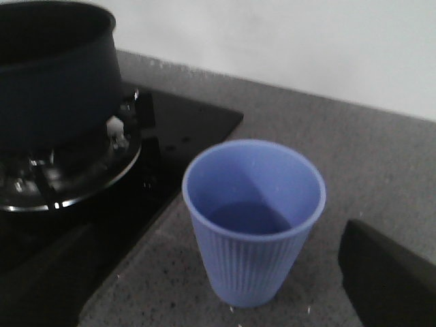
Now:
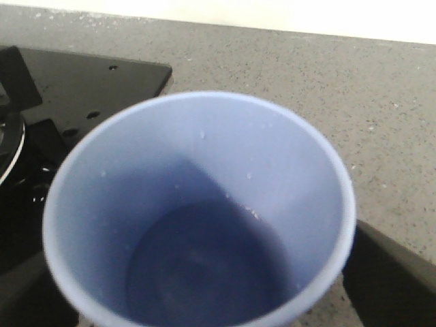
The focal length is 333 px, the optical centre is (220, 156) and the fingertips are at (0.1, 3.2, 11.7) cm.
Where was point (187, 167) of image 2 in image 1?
[242, 180]
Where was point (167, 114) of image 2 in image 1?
[237, 151]
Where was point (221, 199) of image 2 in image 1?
[259, 201]
